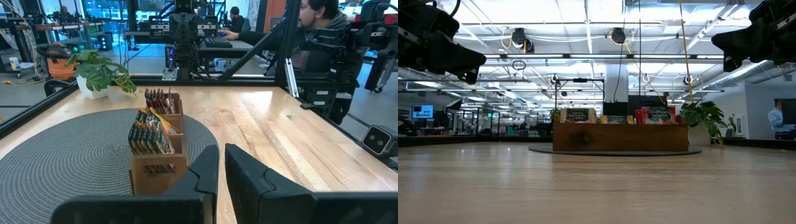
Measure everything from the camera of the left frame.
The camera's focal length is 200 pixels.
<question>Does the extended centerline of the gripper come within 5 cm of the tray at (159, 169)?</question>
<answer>No</answer>
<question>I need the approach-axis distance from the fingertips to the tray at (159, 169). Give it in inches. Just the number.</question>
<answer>4.7</answer>
